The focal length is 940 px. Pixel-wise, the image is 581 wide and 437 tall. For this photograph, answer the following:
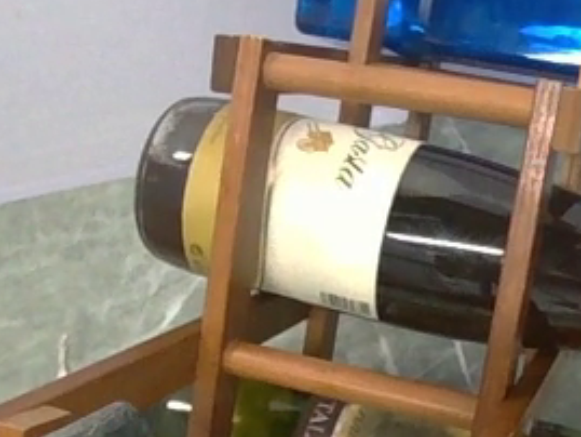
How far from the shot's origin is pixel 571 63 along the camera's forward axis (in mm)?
436

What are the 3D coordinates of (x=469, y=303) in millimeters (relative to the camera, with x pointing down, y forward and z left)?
(31, 335, -66)

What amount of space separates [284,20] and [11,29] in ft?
0.502

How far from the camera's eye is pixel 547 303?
0.336 m

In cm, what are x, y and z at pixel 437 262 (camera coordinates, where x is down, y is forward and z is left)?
(1.6, 33.8, -5.4)

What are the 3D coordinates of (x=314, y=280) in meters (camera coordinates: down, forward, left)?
(0.024, 0.358, -0.010)

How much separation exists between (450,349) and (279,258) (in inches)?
7.27

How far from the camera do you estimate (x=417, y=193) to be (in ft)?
1.136

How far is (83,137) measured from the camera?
0.630 meters

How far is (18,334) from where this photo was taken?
578mm

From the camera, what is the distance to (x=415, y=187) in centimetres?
34.8

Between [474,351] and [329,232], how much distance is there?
0.616 ft

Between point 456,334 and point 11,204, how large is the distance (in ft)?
1.293

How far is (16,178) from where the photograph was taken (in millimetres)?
647

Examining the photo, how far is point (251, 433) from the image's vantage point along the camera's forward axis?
37.2 centimetres

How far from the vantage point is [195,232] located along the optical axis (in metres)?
0.366
